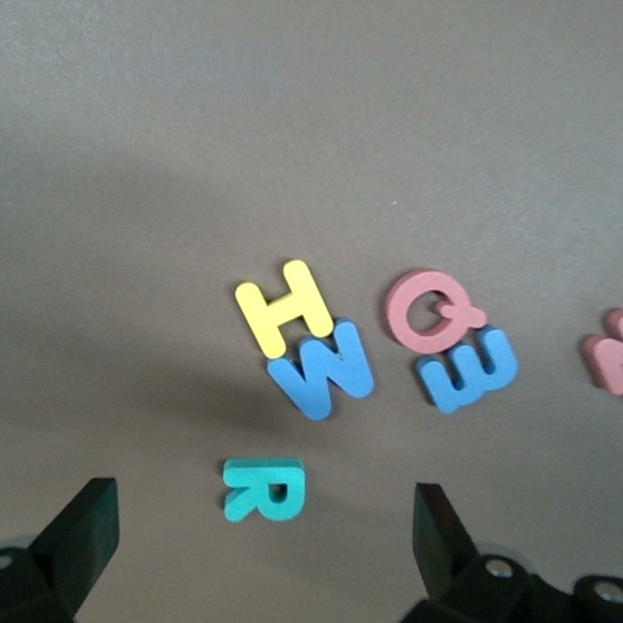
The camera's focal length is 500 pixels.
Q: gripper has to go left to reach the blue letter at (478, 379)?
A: no
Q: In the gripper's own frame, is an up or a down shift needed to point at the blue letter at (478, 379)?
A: up
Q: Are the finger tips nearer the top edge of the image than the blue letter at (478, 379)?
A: no
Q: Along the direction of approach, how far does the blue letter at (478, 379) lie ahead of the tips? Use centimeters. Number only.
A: 4.1
